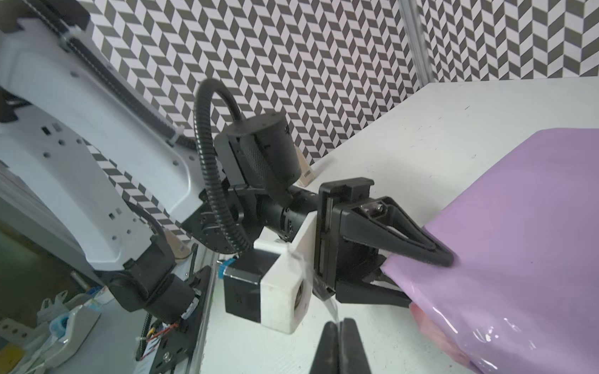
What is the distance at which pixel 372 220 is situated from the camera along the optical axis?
0.548 feet

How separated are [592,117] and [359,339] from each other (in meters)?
0.444

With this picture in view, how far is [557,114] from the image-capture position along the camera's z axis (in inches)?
12.31

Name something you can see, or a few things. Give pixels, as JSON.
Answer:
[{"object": "clear tape strip", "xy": [329, 306]}]

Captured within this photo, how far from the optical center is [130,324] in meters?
0.533

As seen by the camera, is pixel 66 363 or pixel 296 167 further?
pixel 66 363

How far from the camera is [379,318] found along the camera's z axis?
230 mm

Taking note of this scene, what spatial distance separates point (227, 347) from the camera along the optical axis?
323 millimetres

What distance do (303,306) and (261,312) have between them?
0.084 ft

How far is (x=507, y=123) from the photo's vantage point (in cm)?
35.9

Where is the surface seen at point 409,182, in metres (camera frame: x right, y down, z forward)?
(0.185, -0.006, 0.377)

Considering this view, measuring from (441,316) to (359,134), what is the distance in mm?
612

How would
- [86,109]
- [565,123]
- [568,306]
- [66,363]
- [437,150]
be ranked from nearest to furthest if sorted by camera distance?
[568,306] < [86,109] < [565,123] < [437,150] < [66,363]

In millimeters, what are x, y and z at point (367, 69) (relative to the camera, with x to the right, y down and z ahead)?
(201, -314, 681)

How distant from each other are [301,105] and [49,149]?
1.651 feet

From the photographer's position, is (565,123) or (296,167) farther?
(565,123)

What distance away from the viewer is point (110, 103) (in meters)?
0.232

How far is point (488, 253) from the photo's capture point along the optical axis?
0.457ft
